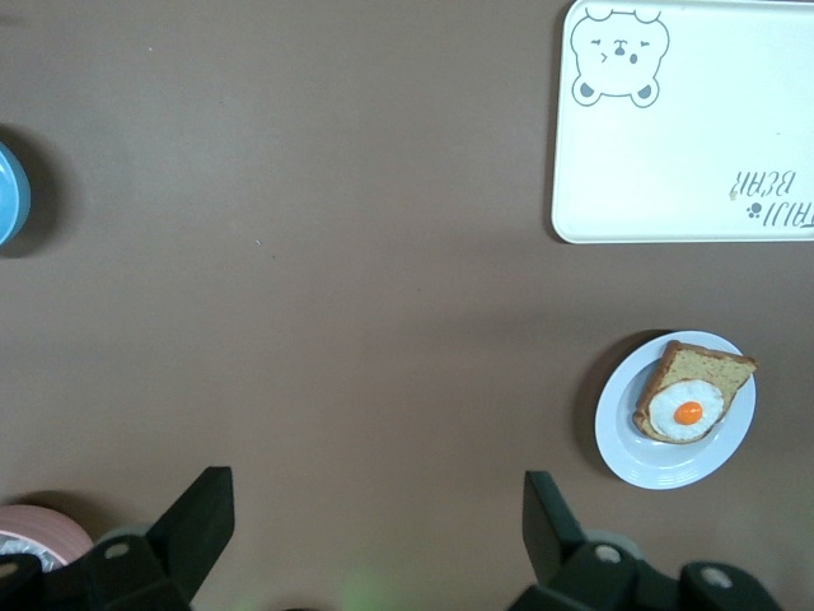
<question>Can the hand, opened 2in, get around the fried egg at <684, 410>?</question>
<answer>No.</answer>
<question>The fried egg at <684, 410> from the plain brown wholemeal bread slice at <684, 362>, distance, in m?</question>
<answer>About 0.068m.</answer>
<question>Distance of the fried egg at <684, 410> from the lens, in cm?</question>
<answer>Maybe 61.7cm.</answer>
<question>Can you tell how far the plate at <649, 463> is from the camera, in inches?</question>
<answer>25.7in.</answer>
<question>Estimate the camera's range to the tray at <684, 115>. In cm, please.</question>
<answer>57.1cm or so.</answer>
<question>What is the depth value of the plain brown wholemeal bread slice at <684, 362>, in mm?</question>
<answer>It's roughly 594mm from the lens.</answer>
